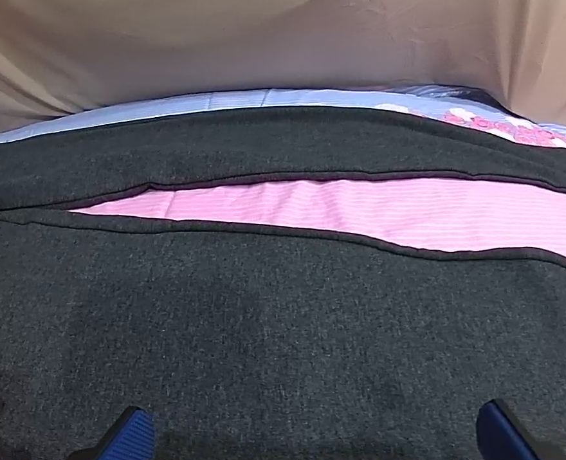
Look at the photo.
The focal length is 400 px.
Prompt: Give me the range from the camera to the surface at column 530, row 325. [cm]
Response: 18.7 centimeters.

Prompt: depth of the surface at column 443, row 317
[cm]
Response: 19.5 centimeters.

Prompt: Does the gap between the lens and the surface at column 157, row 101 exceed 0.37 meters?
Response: Yes.

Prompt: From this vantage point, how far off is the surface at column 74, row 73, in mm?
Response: 461 millimeters.

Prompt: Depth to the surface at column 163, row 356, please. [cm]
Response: 17.7 centimeters.

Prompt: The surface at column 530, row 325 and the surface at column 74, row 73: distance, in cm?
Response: 57.3 centimeters.

